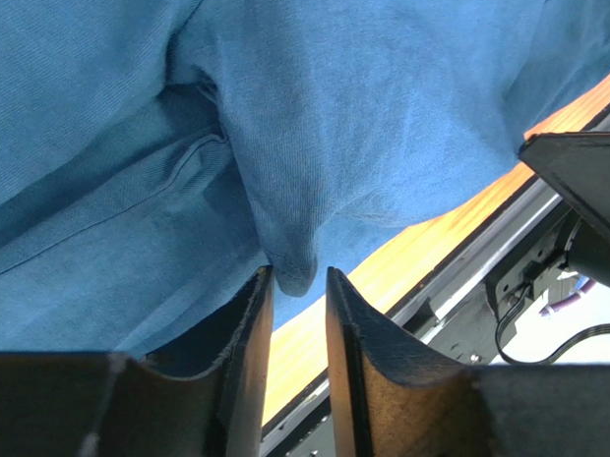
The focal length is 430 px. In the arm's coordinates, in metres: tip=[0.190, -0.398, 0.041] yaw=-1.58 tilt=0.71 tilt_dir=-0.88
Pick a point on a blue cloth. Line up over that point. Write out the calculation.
Blue cloth: pixel (148, 138)
Where the gripper would land: (298, 277)
Gap right in the picture ~ -0.037 m
Gap up in the picture ~ 0.048 m
Picture right, in the arm's axes = (cos(yaw), sin(yaw)) = (cos(-1.58), sin(-1.58)) = (-0.009, -1.000)
Picture up, in the arm's axes = (-sin(yaw), cos(yaw)) = (1.000, -0.009)
Move = gap right * picture right + gap up * picture up = -0.037 * (-0.009, -1.000) + 0.048 * (1.000, -0.009) = (0.048, 0.037) m
New position = tip + move = (0.190, -0.398) + (0.048, 0.037) = (0.238, -0.361) m
Length of the move = sqrt(0.048**2 + 0.037**2) = 0.061 m
Lined up before moving (within 0.02 m)? 0.061 >= 0.02, so no
